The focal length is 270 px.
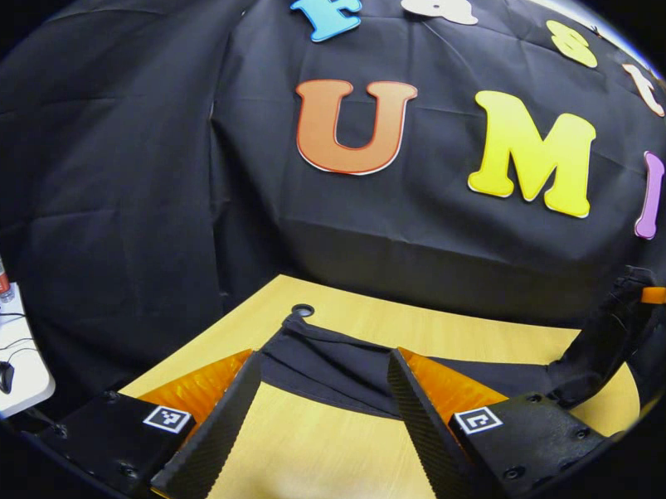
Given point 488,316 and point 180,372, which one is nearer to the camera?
point 180,372

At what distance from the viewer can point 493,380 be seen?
0.365 metres

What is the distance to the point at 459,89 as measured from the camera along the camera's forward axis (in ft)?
1.517

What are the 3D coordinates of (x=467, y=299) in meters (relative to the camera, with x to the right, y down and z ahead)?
(0.342, 0.144, 0.604)

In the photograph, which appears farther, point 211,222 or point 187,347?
point 211,222

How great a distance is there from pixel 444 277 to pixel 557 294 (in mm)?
345

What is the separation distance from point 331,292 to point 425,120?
529mm

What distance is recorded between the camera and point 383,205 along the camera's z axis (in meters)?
0.603

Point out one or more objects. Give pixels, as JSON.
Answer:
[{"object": "white side desk", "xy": [26, 377]}, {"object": "light wooden table", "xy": [316, 460]}]

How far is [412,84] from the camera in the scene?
1.630 feet

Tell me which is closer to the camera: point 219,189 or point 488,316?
point 488,316

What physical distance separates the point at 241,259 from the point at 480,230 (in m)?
0.689

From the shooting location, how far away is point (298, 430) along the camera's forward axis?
0.267 m

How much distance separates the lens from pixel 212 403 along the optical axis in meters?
0.081

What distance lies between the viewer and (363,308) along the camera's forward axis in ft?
1.985

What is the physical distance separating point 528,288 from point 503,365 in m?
0.254

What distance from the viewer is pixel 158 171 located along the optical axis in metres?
0.589

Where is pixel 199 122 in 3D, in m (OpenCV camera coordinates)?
(-0.390, -0.423, 0.623)
